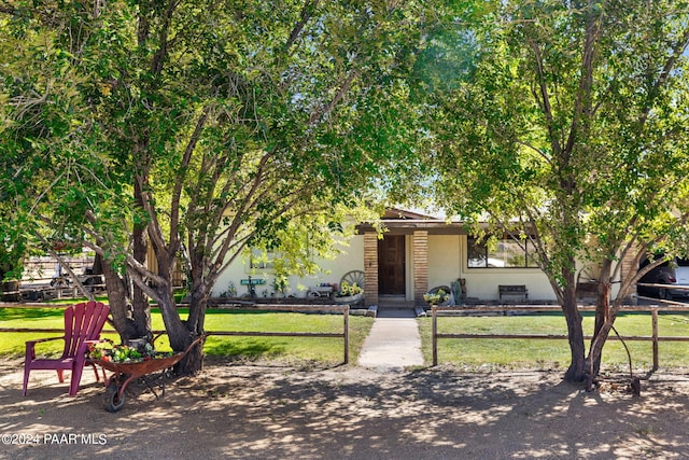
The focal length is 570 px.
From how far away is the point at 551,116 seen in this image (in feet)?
24.2

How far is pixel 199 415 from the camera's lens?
6500 millimetres

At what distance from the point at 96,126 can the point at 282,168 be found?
265 cm

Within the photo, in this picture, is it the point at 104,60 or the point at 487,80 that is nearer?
the point at 104,60

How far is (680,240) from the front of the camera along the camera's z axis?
6.62 m

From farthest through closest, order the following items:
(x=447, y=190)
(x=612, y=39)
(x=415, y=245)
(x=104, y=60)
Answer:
1. (x=415, y=245)
2. (x=447, y=190)
3. (x=612, y=39)
4. (x=104, y=60)

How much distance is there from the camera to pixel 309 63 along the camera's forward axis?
662 cm

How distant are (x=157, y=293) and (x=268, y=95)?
347 centimetres

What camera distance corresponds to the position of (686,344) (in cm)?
1083

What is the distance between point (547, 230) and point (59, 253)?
669 cm

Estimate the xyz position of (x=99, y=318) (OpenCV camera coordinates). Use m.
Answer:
(-3.20, 1.15, 7.46)

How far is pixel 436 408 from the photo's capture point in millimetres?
6812

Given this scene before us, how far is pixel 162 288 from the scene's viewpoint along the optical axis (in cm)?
779

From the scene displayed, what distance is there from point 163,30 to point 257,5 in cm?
118

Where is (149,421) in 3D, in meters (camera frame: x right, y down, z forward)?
(-2.13, 2.09, 6.23)

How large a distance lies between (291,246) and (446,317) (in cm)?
686

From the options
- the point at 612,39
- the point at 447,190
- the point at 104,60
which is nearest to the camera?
the point at 104,60

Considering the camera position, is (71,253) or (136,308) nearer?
(71,253)

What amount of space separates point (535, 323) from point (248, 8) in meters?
10.5

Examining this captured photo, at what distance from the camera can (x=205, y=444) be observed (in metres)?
5.54

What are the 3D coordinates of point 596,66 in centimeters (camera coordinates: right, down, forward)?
(315, -204, 712)

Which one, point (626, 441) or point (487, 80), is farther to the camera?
point (487, 80)

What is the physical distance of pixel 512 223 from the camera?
8.80 meters
